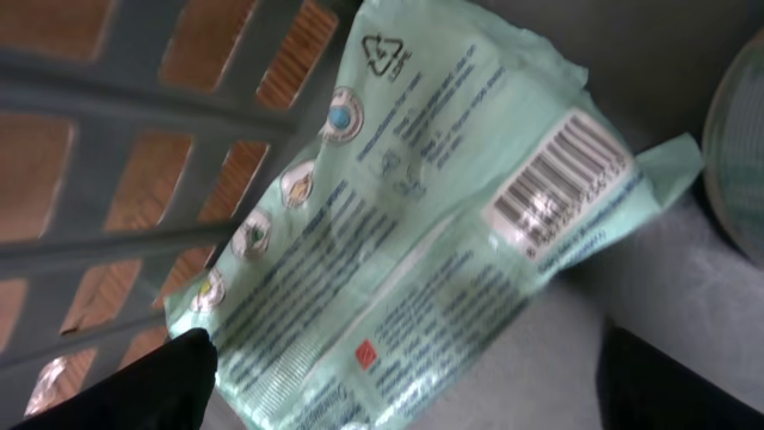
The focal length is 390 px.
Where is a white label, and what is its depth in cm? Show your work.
Position in the image: (579, 163)
Edge pixels: (509, 241), (607, 132)
Size in the image = sqrt((607 - 509)**2 + (241 - 132)**2) = 147 px
Real size ~ 2.8 cm
Distance = focal length * real size / size in the image = 390 * 2.8 / 147 = 7.4 cm
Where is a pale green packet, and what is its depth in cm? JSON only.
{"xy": [447, 112], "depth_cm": 8.5}
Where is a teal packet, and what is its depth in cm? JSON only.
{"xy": [466, 180], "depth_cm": 8.3}
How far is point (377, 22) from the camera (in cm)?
8.8
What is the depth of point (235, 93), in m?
0.083
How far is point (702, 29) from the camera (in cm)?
8.0
